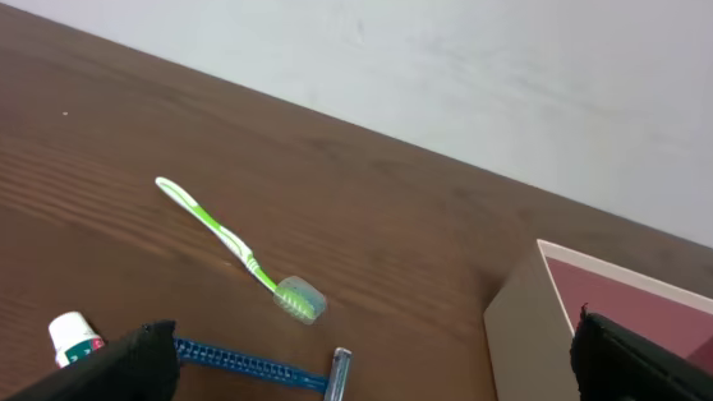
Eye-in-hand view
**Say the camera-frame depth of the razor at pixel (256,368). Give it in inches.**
10 inches

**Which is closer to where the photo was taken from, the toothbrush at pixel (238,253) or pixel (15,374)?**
pixel (15,374)

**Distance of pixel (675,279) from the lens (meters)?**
0.54 meters

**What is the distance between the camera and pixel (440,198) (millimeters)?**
511 millimeters

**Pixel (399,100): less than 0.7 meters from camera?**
yes

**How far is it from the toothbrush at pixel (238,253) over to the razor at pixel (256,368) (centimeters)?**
9 centimeters

